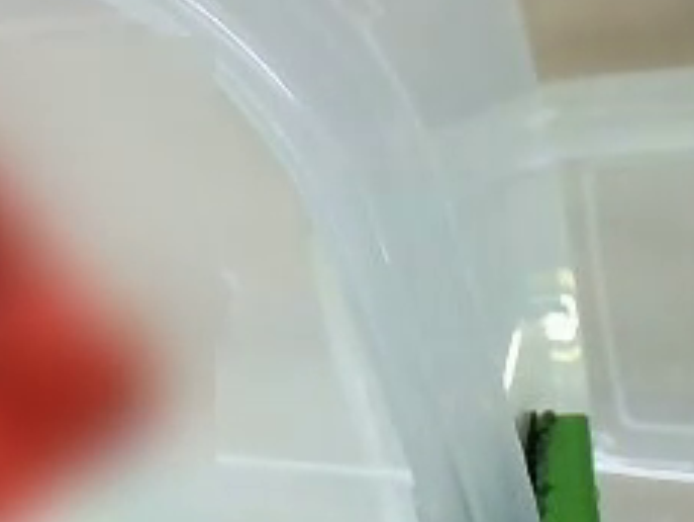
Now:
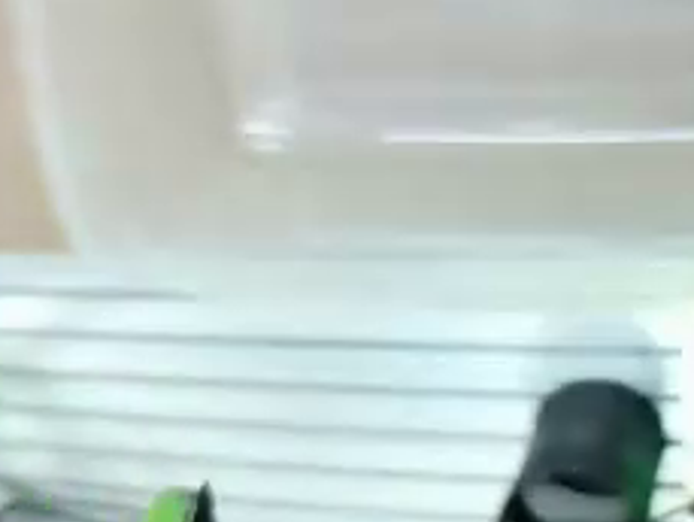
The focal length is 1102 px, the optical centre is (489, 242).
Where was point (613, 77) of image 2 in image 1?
out of view
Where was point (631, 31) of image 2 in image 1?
out of view
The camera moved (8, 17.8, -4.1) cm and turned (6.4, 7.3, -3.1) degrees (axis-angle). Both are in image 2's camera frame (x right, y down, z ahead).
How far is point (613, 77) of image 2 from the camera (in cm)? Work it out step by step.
Same point in image 1: out of view, so can't triangulate
Depth by eye ≈ 41.4 cm
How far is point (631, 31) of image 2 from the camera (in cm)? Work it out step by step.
Same point in image 1: out of view, so can't triangulate
Depth by eye ≈ 40.7 cm
